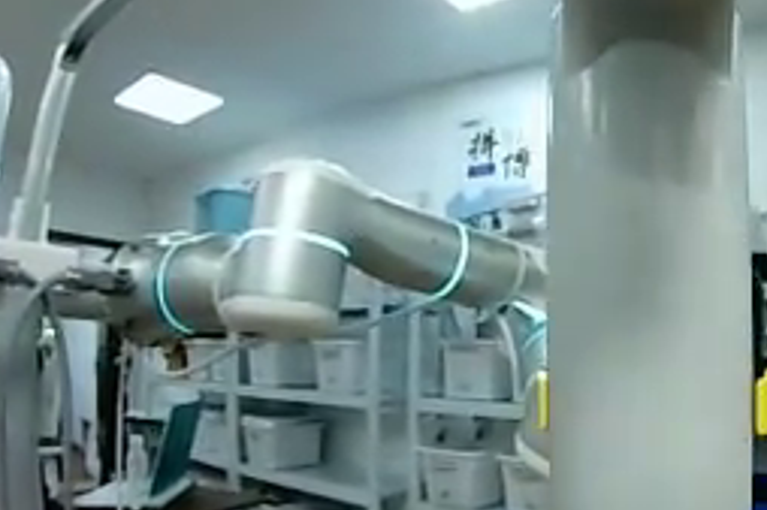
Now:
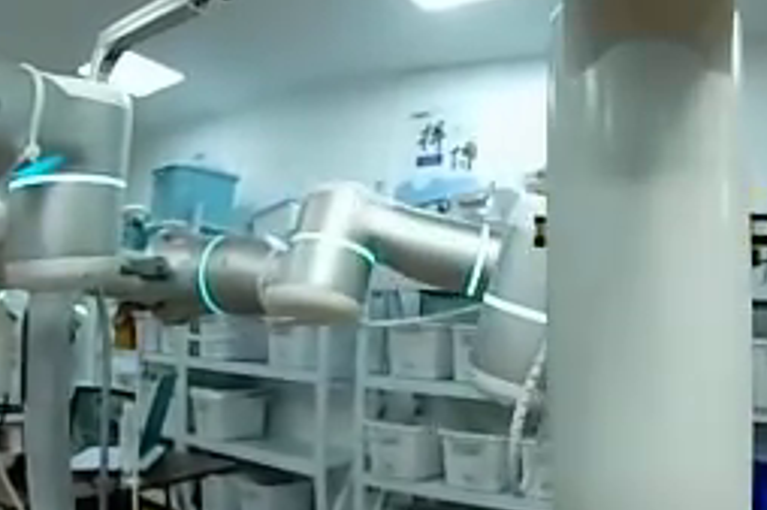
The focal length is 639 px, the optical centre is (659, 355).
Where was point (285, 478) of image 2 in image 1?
[341, 508]
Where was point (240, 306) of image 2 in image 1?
[199, 318]
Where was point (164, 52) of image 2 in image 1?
[188, 71]
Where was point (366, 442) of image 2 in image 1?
[421, 469]
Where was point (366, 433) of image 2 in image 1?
[421, 459]
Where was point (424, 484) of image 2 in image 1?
out of view
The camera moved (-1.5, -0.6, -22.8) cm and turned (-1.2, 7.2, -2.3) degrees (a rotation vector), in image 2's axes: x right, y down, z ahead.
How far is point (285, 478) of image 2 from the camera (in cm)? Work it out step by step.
In image 1: (341, 508)
Lens distortion: too large to triangulate
Depth ~ 289.3 cm
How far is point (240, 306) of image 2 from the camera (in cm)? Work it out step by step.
In image 1: (199, 318)
Lens distortion: too large to triangulate
Depth ~ 75.2 cm
